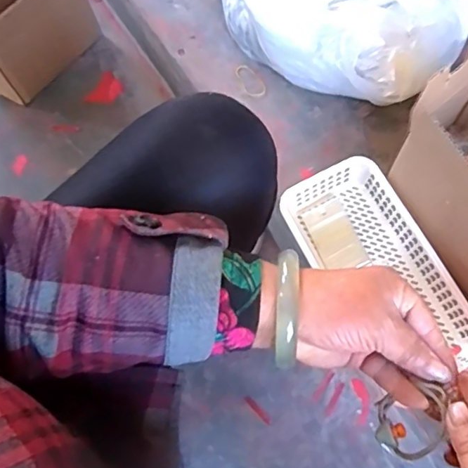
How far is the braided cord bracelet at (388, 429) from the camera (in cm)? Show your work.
Endpoints: (413, 377), (413, 461)
Real size ≈ 5.4 cm
Apparent size = 461 - 377 = 84 px
Focal length ≈ 530 px
Distance from the camera = focal length × real size / apparent size = 530 × 5.4 / 84 = 34.1 cm
